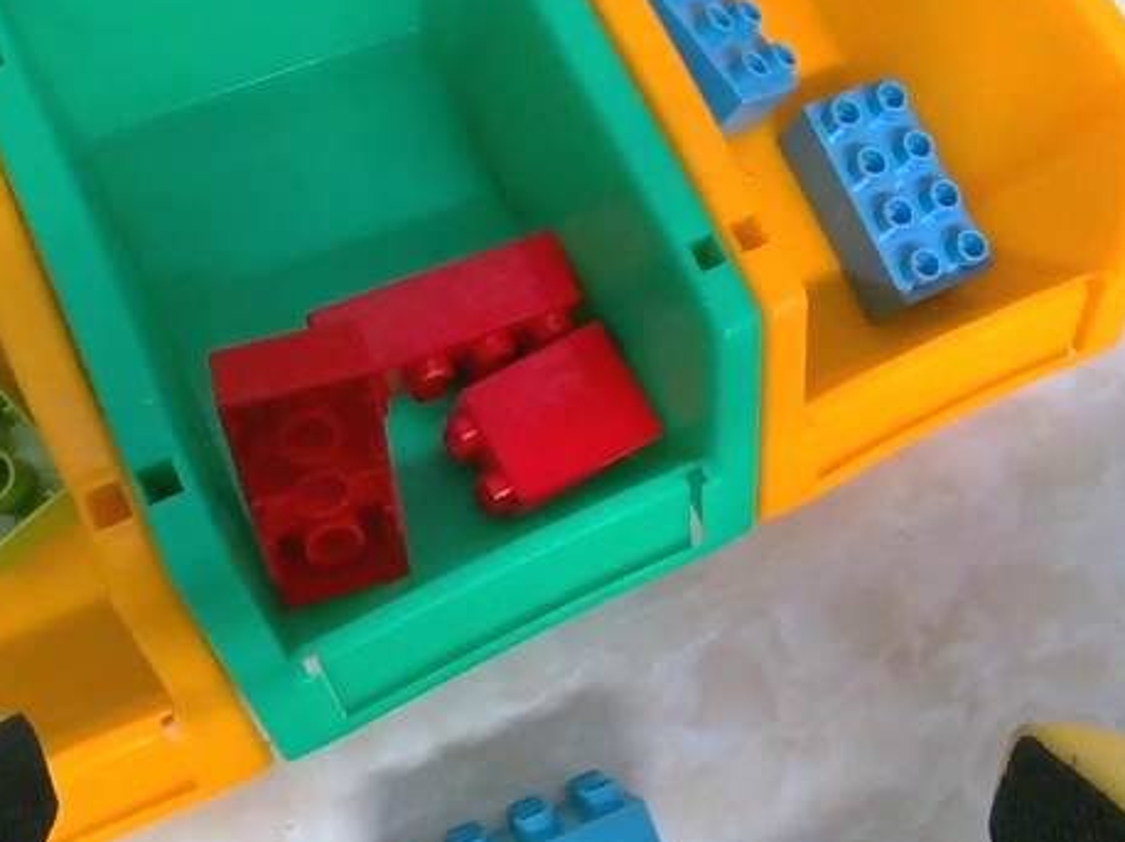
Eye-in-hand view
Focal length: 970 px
Operator: What does the small light blue lego at (878, 185) measure across? Use a full sentence.
Robot: The span of the small light blue lego at (878, 185) from edge to edge is 0.036 m.
Operator: I need the length of the small light blue lego at (878, 185). Use a full sentence.
Robot: Measured end to end, the small light blue lego at (878, 185) is approximately 0.062 m.
